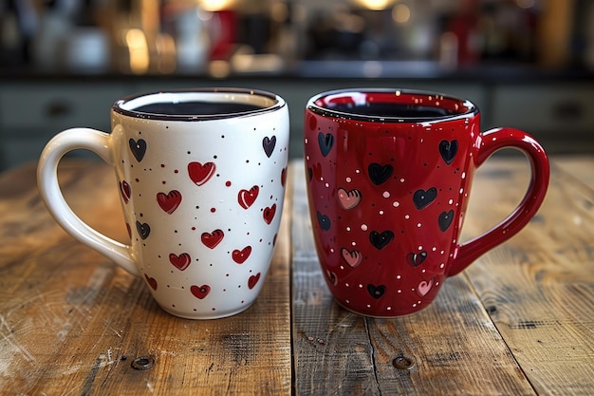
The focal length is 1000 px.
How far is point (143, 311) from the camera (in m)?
0.53
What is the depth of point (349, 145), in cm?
48.5
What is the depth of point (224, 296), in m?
0.52
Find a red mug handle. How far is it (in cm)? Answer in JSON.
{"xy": [524, 206], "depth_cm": 52.2}
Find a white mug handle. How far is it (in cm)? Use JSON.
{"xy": [60, 202], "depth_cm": 51.5}
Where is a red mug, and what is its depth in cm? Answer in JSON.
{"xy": [401, 193], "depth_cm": 48.5}
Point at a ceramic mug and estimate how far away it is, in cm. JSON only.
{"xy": [188, 193], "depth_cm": 48.6}
